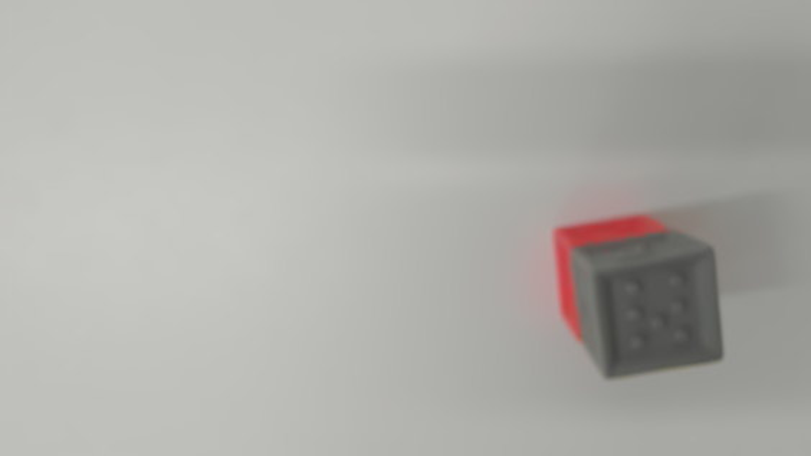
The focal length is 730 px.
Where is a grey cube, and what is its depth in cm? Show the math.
Location: (647, 291)
Edge pixels: (580, 314), (716, 292)
Size in pixels = √((716 - 580)² + (314 - 292)²) = 138 px
True size ≈ 6.4 cm
Depth = focal length · true size / size in pixels = 730 · 6.4 / 138 = 33.9 cm
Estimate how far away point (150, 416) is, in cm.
43.6
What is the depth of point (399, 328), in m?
0.432
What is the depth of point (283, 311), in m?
0.427
